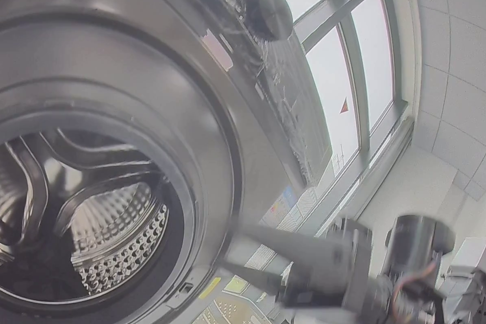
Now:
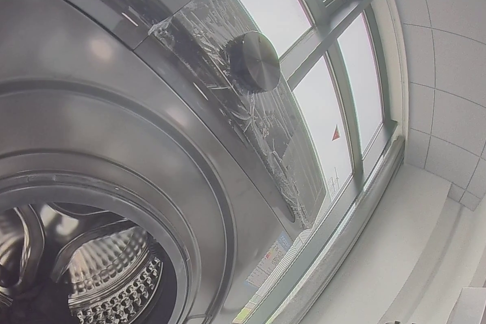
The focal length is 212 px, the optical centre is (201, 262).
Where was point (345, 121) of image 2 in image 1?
[354, 95]
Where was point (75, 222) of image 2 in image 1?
[79, 177]
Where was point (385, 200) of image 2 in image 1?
[390, 180]
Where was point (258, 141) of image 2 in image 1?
[270, 87]
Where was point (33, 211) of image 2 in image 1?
[38, 163]
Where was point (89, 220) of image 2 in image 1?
[93, 173]
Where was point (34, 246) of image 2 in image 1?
[37, 202]
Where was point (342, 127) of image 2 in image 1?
[351, 100]
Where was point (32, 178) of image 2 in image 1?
[48, 105]
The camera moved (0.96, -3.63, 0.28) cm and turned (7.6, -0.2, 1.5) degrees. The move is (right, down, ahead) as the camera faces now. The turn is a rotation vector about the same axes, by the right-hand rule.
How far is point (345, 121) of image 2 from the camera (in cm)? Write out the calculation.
In image 1: (354, 95)
Lens distortion: too large to triangulate
Depth by eye ≈ 125.8 cm
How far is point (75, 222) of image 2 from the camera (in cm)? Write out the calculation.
In image 1: (79, 177)
Lens distortion: too large to triangulate
Depth by eye ≈ 41.3 cm
